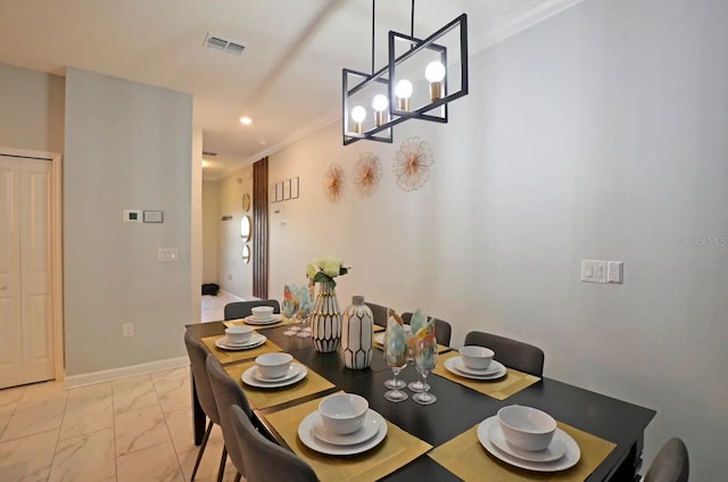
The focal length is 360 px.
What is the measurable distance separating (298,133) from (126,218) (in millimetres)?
2242

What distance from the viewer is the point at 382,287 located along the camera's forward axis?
11.0 ft

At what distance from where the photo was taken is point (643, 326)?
176 cm

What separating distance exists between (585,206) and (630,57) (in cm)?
76

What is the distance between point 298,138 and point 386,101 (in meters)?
3.14

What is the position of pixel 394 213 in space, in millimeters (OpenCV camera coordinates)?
(271, -251, 3223)

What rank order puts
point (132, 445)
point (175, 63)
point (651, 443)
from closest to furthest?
point (651, 443) → point (132, 445) → point (175, 63)

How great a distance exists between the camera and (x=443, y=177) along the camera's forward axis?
275 centimetres

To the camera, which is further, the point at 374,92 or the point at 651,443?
the point at 374,92

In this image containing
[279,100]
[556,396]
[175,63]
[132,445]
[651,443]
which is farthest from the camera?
[279,100]

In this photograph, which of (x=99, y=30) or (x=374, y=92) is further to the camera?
(x=374, y=92)

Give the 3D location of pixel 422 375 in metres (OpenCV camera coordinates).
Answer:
(0.21, 0.48, 1.28)

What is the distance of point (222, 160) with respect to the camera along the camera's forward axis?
6.41 meters

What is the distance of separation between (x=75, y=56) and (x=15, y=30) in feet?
1.19

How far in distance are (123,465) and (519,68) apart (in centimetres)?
329

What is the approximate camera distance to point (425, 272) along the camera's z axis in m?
2.90

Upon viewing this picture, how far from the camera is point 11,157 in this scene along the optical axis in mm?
2920

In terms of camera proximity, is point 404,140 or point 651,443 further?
point 404,140

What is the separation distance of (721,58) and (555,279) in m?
1.22

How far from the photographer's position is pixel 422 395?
1260 millimetres

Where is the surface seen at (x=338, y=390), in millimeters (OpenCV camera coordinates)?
(-94, 548, 1312)

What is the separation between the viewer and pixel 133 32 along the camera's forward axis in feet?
8.00

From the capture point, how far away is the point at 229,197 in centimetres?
746
